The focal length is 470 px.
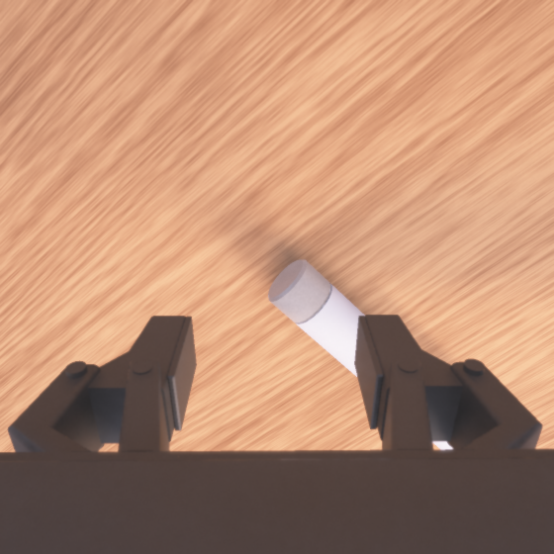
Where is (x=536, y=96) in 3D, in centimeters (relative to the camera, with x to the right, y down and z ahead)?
(7.9, -5.5, 14.2)

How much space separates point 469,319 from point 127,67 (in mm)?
146

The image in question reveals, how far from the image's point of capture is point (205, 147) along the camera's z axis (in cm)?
14.9

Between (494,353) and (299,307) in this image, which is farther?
(494,353)

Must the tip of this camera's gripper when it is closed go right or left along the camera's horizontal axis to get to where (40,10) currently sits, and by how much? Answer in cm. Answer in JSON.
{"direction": "left", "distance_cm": 6.7}

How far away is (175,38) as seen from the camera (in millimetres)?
136

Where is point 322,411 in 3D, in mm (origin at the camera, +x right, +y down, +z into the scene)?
(19, 56, 196)

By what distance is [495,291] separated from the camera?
0.17m

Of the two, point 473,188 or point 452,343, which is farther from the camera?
point 452,343

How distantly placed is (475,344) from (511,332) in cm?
1.4

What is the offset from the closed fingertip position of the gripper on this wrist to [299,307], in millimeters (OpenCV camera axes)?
(8, -8, 18)

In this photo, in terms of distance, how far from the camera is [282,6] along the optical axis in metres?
0.13

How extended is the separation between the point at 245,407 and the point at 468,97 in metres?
0.14

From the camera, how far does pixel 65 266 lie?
0.17 meters

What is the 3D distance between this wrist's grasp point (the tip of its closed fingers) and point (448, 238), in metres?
0.07

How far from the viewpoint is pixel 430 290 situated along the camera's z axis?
0.17 meters

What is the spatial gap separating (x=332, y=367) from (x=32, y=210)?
0.406 ft

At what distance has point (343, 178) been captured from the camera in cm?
15.3

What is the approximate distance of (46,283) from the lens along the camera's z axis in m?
0.17

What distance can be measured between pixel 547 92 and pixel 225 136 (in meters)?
0.10

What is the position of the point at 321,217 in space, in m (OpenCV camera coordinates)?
(0.015, -0.020, 0.159)

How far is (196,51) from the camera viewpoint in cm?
13.7

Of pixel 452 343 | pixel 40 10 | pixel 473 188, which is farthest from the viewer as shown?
pixel 452 343

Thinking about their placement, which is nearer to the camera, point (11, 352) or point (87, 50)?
point (87, 50)

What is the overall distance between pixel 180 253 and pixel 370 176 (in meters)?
0.07

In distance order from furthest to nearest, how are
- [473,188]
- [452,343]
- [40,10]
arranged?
1. [452,343]
2. [473,188]
3. [40,10]
